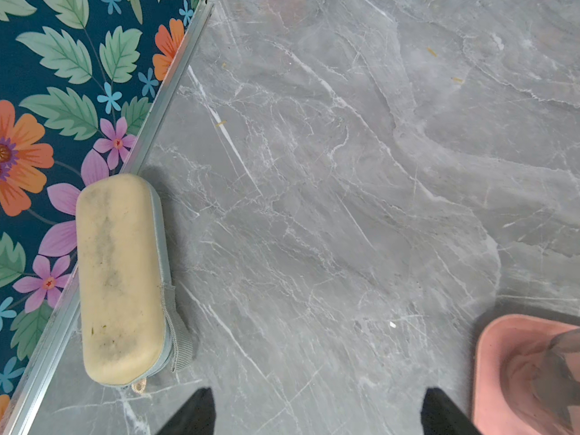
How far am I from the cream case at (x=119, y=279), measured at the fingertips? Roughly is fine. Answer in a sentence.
The cream case at (x=119, y=279) sits 23 centimetres from the gripper's fingertips.
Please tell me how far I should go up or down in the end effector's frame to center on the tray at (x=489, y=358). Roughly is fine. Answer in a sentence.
The TCP, moving up or down in the gripper's own frame to center on the tray at (x=489, y=358), needs to go 11 centimetres down.
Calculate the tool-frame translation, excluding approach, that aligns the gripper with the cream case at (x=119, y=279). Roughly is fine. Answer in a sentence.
The in-plane displacement from the gripper axis to the cream case at (x=119, y=279) amounts to 17 centimetres left and 6 centimetres down.
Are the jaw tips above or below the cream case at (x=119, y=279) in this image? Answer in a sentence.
In the image, the jaw tips are below the cream case at (x=119, y=279).
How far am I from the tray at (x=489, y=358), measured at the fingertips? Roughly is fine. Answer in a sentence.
The tray at (x=489, y=358) sits 21 centimetres from the gripper's fingertips.
